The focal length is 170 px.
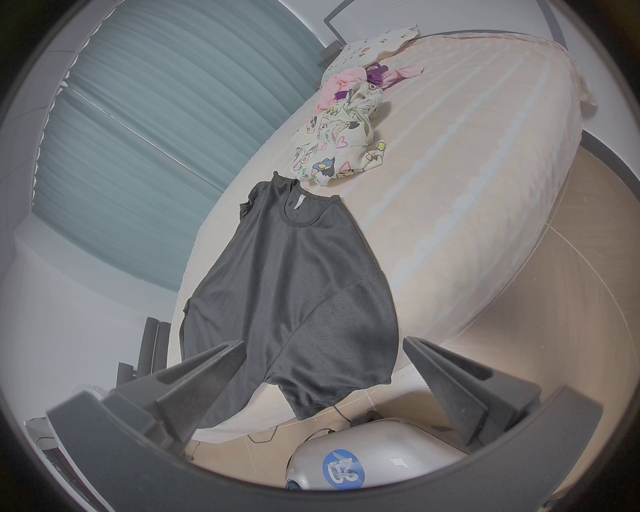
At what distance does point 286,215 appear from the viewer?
12.74 inches

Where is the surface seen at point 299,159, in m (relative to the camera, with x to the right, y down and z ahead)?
(-0.042, -0.208, 0.340)

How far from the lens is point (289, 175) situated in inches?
16.80

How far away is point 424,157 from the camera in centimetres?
18.1

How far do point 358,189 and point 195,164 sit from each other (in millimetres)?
1758

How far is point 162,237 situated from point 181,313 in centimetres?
155.7

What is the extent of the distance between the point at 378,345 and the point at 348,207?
0.173m

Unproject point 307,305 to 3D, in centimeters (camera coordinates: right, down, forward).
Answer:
(-1.3, 5.5, 18.8)

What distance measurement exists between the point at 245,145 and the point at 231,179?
34.9 centimetres

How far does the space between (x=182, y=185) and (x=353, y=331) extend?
1.943 m

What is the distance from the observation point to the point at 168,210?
4.569 feet

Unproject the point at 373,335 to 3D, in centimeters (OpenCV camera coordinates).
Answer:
(4.9, 7.2, 14.6)

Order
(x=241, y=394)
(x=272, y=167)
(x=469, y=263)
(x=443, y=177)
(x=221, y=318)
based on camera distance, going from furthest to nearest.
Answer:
1. (x=272, y=167)
2. (x=221, y=318)
3. (x=241, y=394)
4. (x=443, y=177)
5. (x=469, y=263)

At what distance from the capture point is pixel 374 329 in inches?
5.75

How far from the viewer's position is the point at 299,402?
0.167 metres

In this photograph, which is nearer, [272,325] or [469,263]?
[469,263]

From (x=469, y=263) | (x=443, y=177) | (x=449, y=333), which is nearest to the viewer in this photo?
(x=469, y=263)

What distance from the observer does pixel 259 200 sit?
44.0 cm

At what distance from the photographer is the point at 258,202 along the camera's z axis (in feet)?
1.460

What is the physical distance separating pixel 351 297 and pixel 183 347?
56.6 centimetres

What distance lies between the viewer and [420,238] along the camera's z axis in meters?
0.149

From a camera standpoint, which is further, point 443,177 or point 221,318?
point 221,318

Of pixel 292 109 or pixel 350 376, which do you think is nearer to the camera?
pixel 350 376
